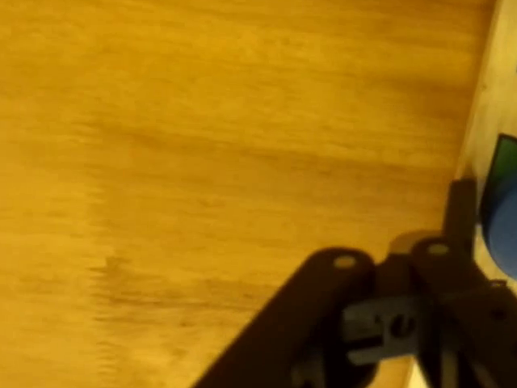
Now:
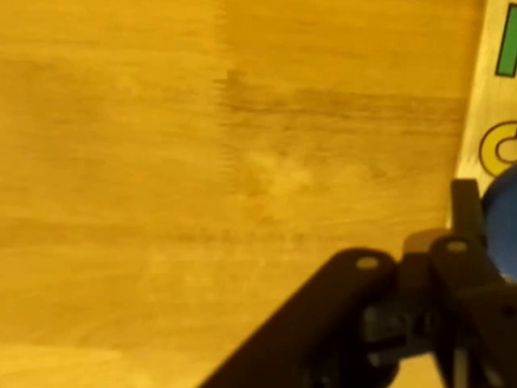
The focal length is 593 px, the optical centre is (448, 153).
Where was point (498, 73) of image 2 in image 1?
hidden
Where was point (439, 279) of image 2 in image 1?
on the gripper
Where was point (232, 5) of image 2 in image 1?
[111, 182]
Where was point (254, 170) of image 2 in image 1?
[142, 372]
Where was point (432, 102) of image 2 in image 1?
hidden
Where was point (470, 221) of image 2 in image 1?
on the gripper
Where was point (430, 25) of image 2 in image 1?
[368, 210]
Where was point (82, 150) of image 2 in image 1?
out of view
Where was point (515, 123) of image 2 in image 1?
hidden
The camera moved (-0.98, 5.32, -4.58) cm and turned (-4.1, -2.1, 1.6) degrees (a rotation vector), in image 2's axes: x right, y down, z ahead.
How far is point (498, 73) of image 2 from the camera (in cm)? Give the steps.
In image 1: hidden, so can't triangulate
Estimated depth ≈ 23.1 cm
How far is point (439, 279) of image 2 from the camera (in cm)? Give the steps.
In image 1: it moves with the camera, so can't triangulate
Estimated depth ≈ 11.5 cm
